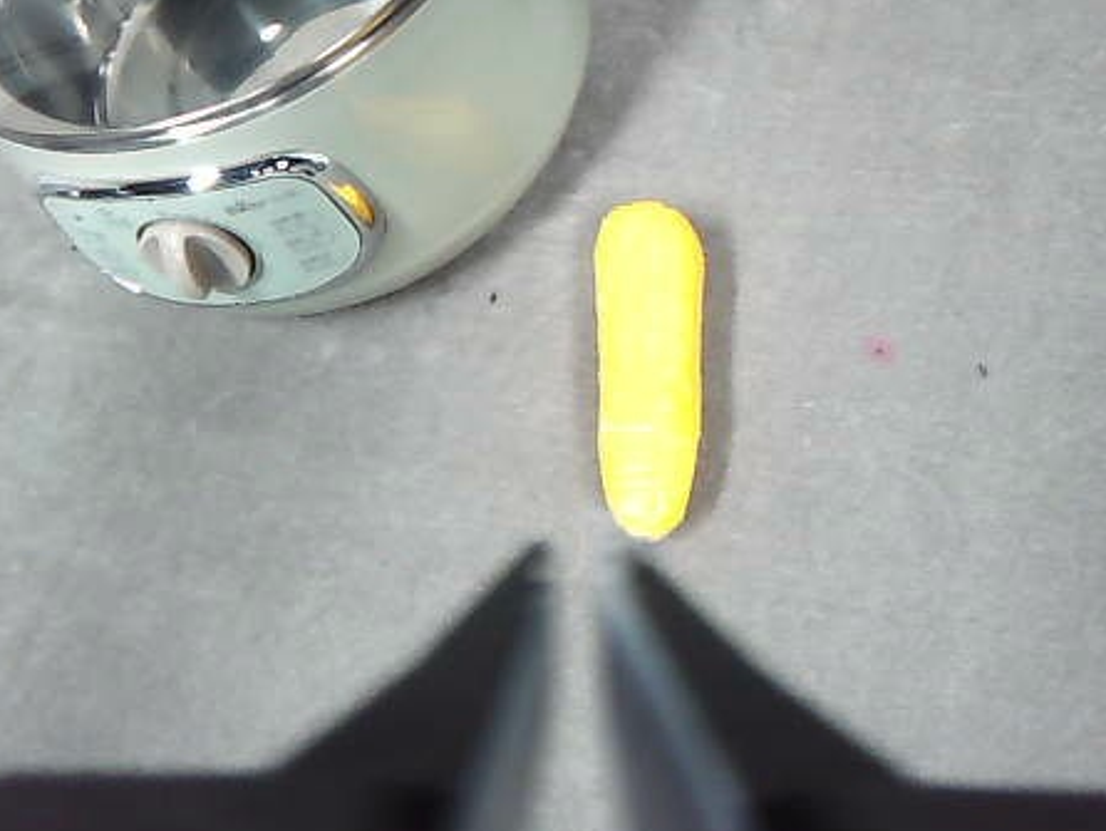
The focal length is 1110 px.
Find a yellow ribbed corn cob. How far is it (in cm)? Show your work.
Pixel: (648, 246)
Edge pixels: (649, 202), (649, 539)
Apparent span = 539 - 202 = 337 px
Physical span ~ 13.0 cm
Distance from the camera = focal length * physical span / apparent span = 1110 * 13.0 / 337 = 42.8 cm
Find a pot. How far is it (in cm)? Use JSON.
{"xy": [256, 6], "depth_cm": 52.1}
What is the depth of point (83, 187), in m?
0.386
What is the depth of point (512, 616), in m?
0.106
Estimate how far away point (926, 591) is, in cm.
37.6
